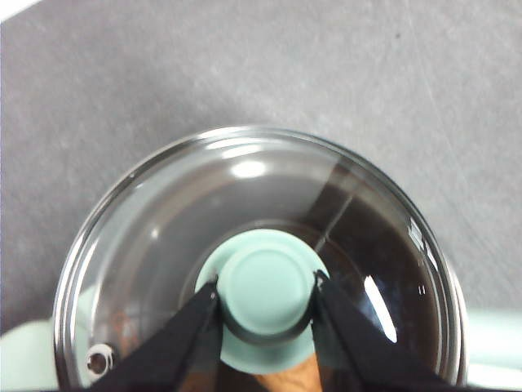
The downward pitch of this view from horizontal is 70°.
